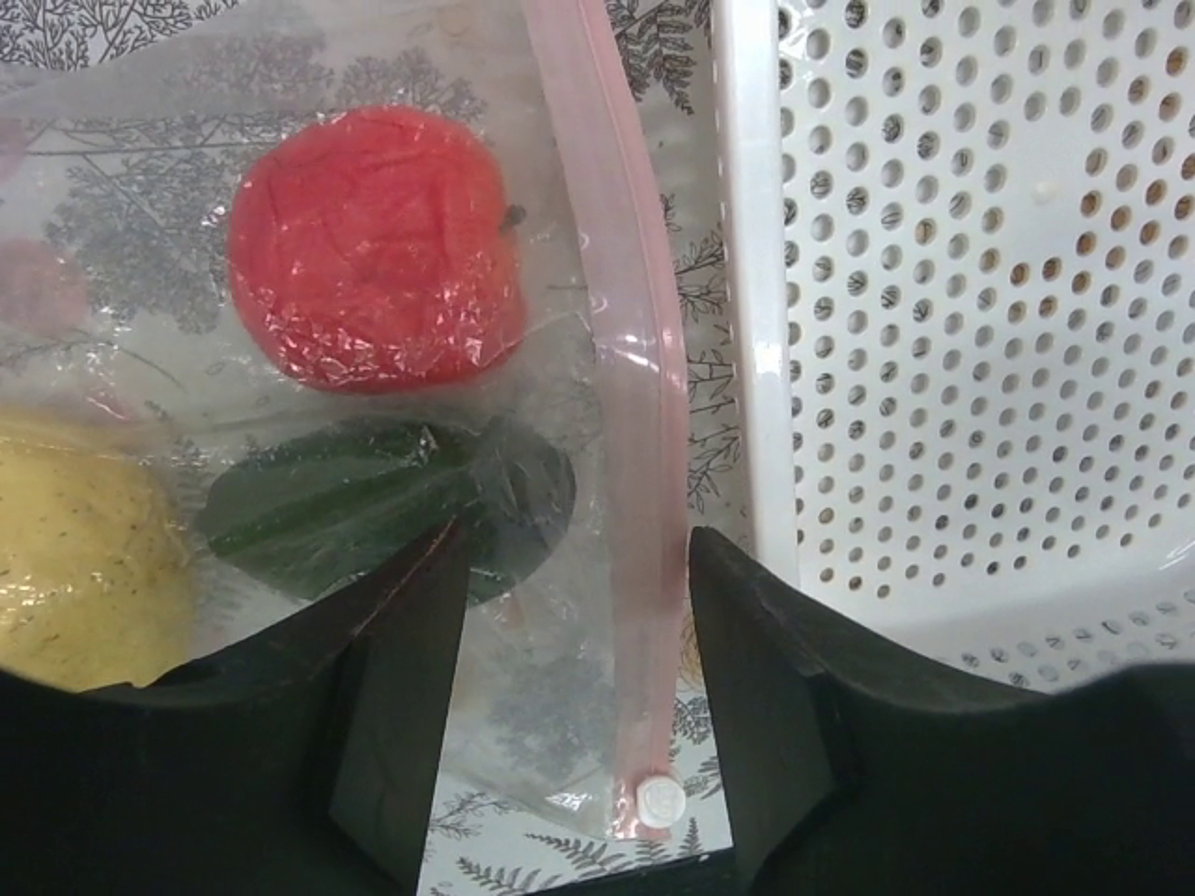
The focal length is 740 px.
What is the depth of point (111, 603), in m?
0.166
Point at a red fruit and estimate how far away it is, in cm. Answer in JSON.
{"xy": [372, 247], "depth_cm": 14.9}
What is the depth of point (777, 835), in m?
0.083
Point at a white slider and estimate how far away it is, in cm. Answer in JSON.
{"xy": [654, 799], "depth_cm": 20.8}
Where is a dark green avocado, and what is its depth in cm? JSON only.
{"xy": [355, 514], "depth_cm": 19.1}
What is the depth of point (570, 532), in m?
0.242
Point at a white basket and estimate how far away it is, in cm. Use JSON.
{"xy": [971, 280], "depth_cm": 22.4}
